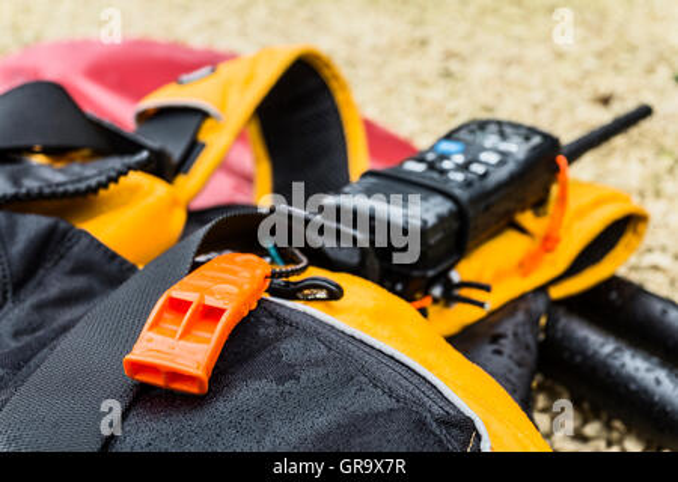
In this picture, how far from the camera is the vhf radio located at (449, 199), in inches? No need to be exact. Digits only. 16
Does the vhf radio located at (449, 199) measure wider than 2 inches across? yes
